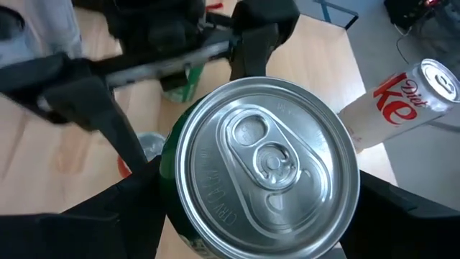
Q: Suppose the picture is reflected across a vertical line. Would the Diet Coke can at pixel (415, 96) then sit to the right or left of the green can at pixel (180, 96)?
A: left
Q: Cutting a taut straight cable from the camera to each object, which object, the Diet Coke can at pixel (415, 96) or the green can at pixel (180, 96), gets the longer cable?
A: the green can
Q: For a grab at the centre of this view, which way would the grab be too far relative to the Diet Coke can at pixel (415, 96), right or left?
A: left
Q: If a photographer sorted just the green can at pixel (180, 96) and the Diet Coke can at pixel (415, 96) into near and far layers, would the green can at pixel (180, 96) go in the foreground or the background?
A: the background
